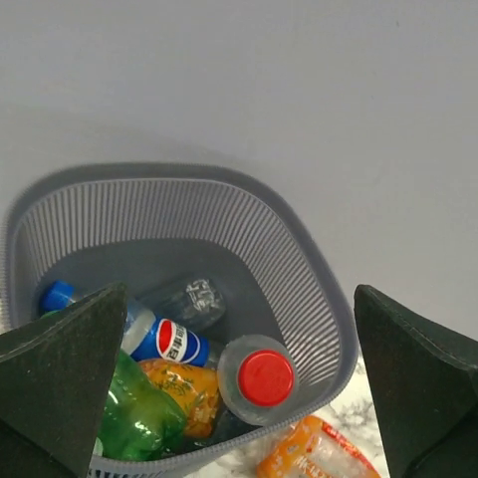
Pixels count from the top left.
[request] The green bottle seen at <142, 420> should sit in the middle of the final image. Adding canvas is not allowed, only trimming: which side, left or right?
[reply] Right
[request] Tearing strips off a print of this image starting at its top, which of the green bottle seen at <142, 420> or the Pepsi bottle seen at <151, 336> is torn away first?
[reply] The Pepsi bottle
